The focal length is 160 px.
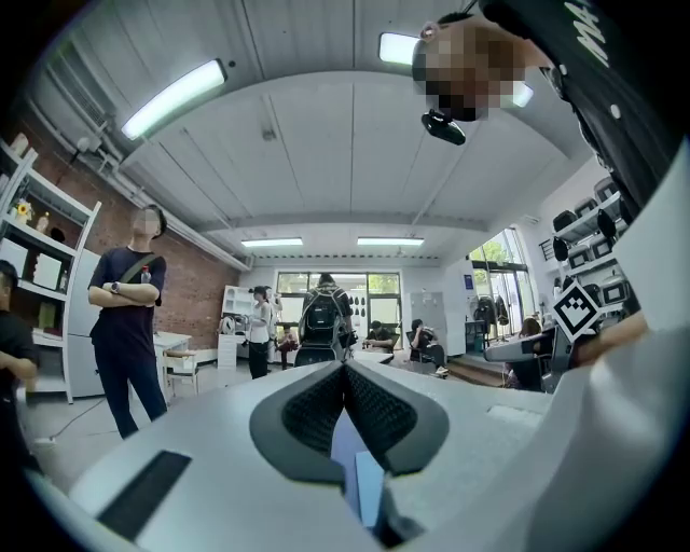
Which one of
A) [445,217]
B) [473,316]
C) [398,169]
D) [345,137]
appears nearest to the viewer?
[345,137]

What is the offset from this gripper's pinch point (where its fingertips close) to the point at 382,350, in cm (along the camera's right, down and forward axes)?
(77.8, 144.1, 295.6)

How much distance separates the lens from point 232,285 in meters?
4.064

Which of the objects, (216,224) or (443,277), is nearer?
(216,224)

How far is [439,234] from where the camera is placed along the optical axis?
124.76 inches

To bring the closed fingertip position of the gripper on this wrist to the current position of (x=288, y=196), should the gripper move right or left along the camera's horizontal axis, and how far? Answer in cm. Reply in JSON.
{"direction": "left", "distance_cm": 83.0}

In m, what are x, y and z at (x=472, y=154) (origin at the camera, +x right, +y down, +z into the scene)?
(1.527, -1.441, 1.345)

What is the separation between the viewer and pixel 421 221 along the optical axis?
8.430 feet

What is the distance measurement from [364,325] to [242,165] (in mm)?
4306

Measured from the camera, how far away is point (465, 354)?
334.4cm

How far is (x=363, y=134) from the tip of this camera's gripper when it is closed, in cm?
196.5

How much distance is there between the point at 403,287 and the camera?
14.284 ft

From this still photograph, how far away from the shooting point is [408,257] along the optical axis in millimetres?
4451

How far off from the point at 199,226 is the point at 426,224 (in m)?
4.415

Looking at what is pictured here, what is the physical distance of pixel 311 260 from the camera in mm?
4516

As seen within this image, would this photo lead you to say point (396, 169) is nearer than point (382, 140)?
No

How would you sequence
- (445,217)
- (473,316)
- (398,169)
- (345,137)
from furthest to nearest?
(473,316), (445,217), (398,169), (345,137)

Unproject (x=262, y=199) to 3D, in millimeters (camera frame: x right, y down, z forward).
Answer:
(-1267, -1211, 2281)

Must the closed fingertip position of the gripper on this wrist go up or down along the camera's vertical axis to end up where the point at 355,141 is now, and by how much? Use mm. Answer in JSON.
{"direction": "up", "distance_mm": 1487}

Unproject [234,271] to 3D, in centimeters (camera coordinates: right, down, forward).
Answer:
(-311.4, -16.0, 418.6)

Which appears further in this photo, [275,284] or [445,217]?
[275,284]

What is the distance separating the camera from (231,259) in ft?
11.606

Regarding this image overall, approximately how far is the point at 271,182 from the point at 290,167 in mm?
402

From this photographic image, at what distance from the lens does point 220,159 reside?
146.1 cm

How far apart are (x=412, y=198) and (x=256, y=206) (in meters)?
2.509

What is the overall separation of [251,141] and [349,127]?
41.94 inches

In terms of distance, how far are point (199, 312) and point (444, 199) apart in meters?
5.198
